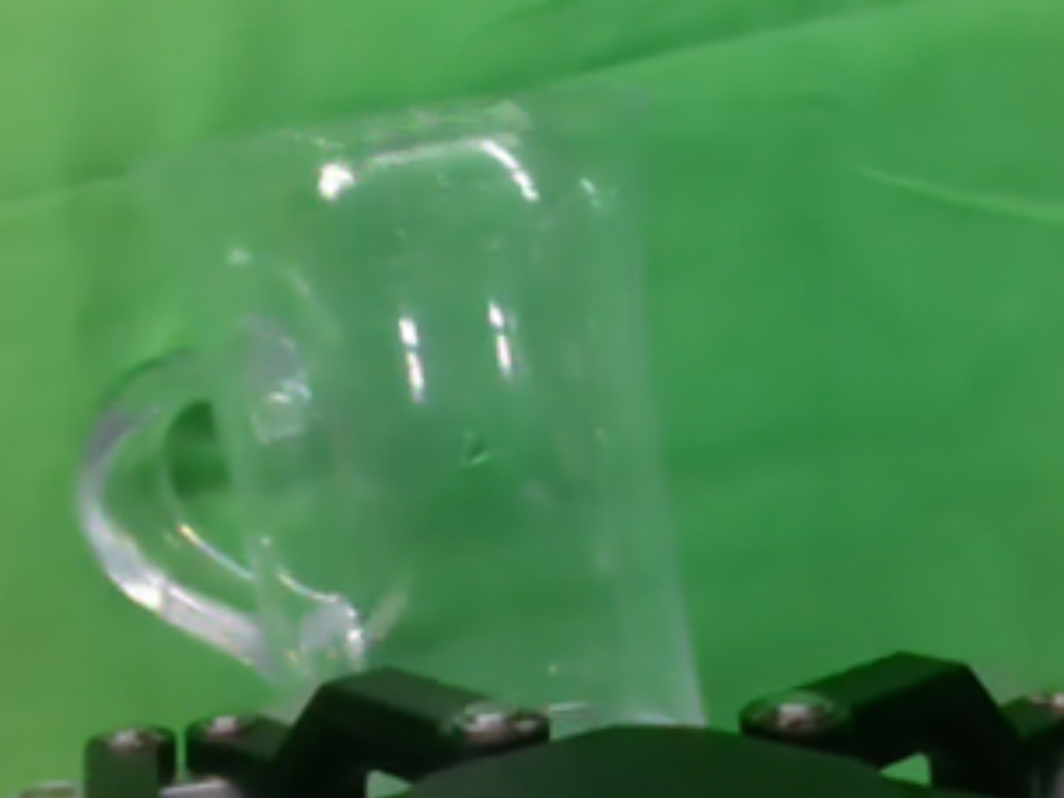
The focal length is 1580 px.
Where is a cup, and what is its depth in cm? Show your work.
Pixel: (400, 246)
Opposite edges: (81, 463), (648, 405)
Size in pixels = √((648 − 81)² + (463 − 405)²) = 570 px
Physical size ≈ 11.3 cm
Distance = focal length × physical size ÷ size in pixels = 1580 × 11.3 ÷ 570 = 31.3 cm
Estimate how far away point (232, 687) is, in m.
0.312
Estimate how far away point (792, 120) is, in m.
0.314
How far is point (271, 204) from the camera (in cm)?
31.6
